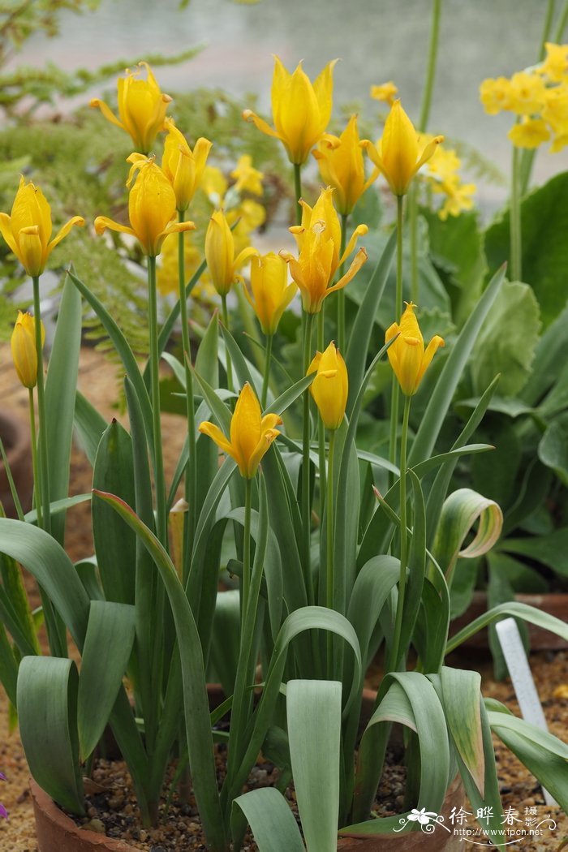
Depth to the open tulip flower @ x=321, y=252, please. In centimetres, please. Roughly is fine. Say it as you would aloud. -> sixty-seven centimetres
How far does the strap-shaped green leaf @ x=102, y=669 lie from the point of view of this shot? In centimetres, please. Roughly is fine. Say it as you would aloud. -> seventy-four centimetres
Tell me by how much the plant tag @ x=522, y=680 is farther from the camera than the green leaf @ x=63, y=399. In centimetres, please. Roughly is fine. Say it as you would aloud. -> fourteen centimetres
Please tell me the depth of the green stem @ x=190, y=410 as seen from the camera. In centimetres, please. Roughly is fine. Say it as you would aloud. -> seventy-five centimetres
How much further from the camera does pixel x=516, y=355 appear to be than pixel x=331, y=369? In centimetres, please. Roughly is fine. Say it as you would aloud. -> forty-three centimetres
What's the distance from my viewpoint to pixel x=538, y=81? In centimetres, please. Roughly is fine. Say it as you would aloud. -> one hundred one centimetres
